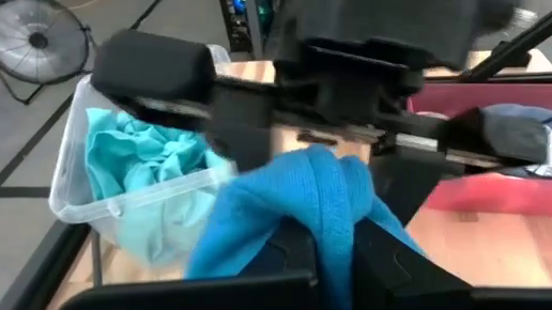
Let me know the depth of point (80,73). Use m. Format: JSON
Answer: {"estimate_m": 2.653}
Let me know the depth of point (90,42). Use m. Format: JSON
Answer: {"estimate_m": 2.752}
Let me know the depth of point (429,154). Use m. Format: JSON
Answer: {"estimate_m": 0.139}
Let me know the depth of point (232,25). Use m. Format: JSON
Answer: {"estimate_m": 2.347}
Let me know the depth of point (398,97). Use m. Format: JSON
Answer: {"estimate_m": 0.139}
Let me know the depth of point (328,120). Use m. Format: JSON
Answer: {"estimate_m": 0.143}
